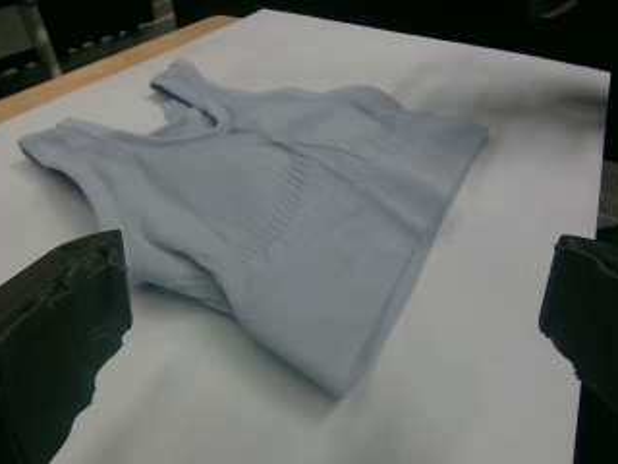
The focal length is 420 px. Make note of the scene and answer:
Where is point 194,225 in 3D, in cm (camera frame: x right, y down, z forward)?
(-6.8, -0.4, 24.4)

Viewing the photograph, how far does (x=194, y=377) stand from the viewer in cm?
20.7

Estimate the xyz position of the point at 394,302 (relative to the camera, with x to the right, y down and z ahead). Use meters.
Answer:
(0.050, 0.041, 0.246)

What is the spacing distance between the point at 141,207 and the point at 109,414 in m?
0.114

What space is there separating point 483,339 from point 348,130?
0.209m

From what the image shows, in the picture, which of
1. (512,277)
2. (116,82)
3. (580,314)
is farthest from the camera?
(116,82)

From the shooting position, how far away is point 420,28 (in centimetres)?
73.4

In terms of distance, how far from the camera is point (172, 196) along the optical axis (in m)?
0.258

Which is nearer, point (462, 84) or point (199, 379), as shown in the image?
point (199, 379)

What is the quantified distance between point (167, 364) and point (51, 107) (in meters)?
0.345

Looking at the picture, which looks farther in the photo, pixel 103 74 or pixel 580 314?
pixel 103 74

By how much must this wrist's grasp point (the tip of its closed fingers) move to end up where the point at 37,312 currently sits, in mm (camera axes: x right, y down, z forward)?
(-46, 4, -53)

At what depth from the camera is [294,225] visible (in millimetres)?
253

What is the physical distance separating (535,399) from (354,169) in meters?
0.166

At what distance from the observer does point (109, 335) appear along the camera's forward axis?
78 mm

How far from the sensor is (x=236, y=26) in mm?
631

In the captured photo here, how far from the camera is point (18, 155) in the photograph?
353 mm

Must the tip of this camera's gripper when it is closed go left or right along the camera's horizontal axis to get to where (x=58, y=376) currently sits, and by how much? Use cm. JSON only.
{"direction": "left", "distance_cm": 4.6}

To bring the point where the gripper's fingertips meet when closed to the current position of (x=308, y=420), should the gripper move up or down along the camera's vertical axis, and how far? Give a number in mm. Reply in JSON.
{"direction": "down", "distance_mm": 79}

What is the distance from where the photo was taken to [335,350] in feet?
0.669

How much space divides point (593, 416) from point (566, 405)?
1.6cm

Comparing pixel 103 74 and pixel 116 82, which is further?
pixel 103 74

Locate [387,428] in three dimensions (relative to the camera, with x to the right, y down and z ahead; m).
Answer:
(0.035, 0.090, 0.192)

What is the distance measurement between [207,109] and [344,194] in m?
0.197

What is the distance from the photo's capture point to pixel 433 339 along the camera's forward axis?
0.228 meters

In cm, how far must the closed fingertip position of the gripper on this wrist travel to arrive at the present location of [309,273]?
12.1

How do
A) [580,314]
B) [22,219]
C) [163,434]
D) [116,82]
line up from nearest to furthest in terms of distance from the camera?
1. [580,314]
2. [163,434]
3. [22,219]
4. [116,82]
